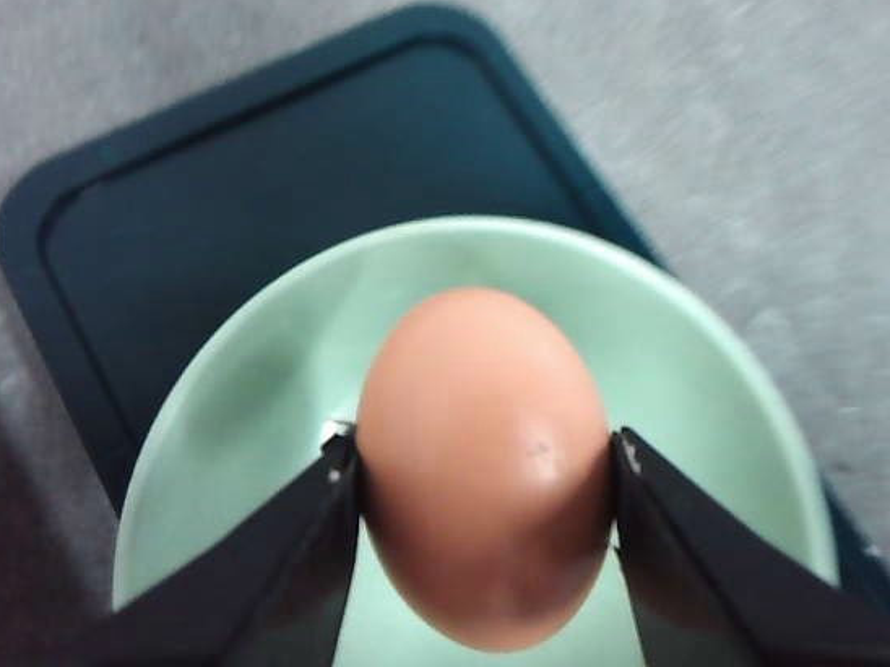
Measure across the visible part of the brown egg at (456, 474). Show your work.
True size ~ 3.6 cm
Edge pixels: (369, 490), (605, 449)
Size in the image = sqrt((605 - 369)**2 + (490 - 449)**2) = 240 px
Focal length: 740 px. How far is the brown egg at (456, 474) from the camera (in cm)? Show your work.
Depth = focal length * true size / size in the image = 740 * 3.6 / 240 = 11.1 cm
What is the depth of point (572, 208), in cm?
23.1
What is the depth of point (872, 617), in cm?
7.6
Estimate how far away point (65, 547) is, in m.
0.186
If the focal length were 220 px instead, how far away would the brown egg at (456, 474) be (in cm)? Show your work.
Depth = focal length * true size / size in the image = 220 * 3.6 / 240 = 3.3 cm
